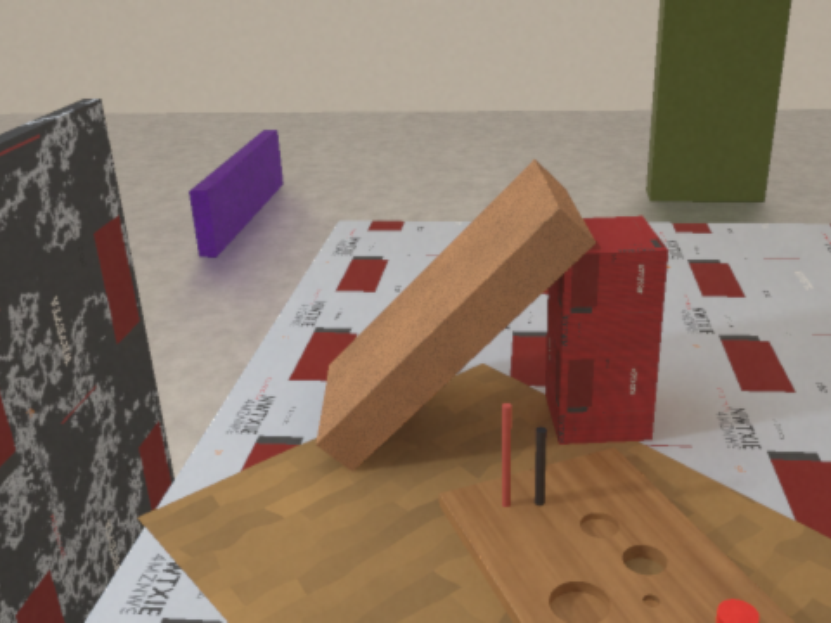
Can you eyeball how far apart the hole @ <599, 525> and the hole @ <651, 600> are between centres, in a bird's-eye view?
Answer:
Approx. 2 inches
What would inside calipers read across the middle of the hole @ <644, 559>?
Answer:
Approx. 1 inch
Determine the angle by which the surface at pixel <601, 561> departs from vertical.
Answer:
Approx. 90°
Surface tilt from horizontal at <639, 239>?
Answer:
Approx. 0°
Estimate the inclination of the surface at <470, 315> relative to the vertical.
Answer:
Approx. 0°
